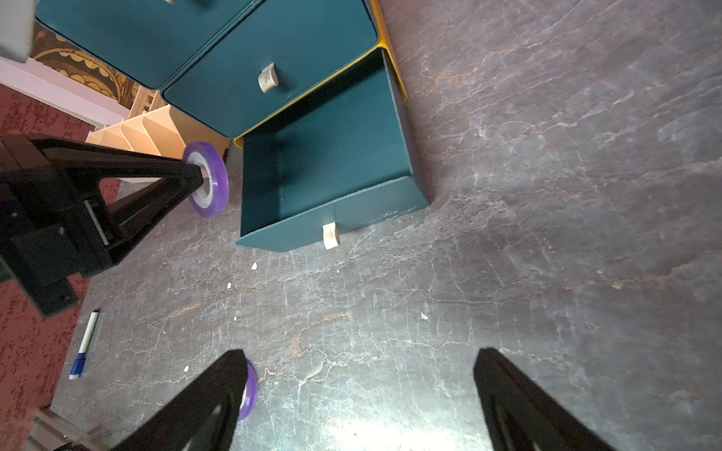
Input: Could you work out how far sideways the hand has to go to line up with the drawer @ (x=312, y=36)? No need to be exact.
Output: 0.04 metres to the left
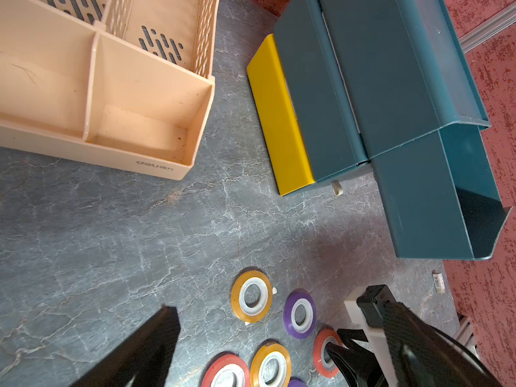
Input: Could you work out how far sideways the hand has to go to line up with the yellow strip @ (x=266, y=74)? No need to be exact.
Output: 0.02 metres to the left
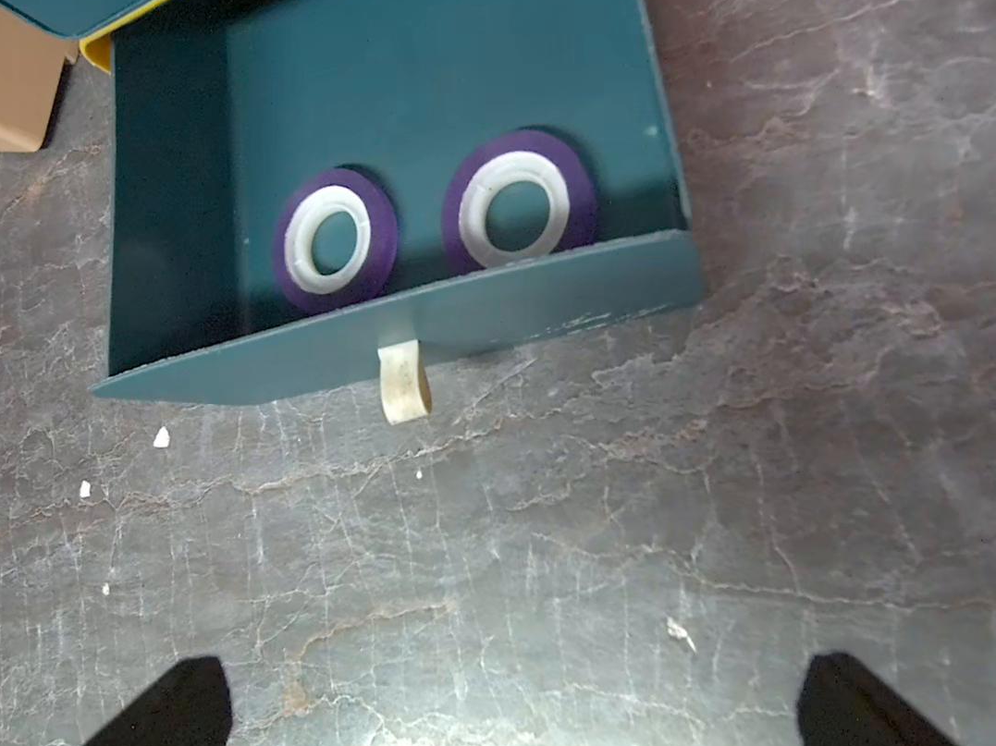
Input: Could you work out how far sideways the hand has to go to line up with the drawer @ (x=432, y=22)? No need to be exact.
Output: 0.03 metres to the left
